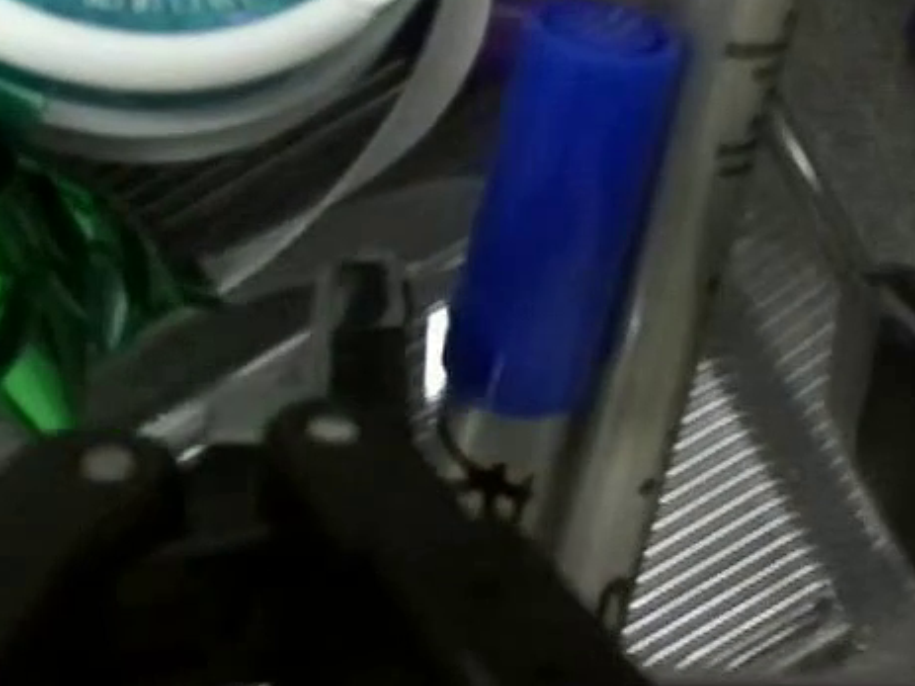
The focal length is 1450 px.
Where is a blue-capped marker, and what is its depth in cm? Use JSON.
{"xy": [597, 56], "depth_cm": 14.8}
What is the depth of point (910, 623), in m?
0.244
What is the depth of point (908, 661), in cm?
24.5
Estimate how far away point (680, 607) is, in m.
0.239
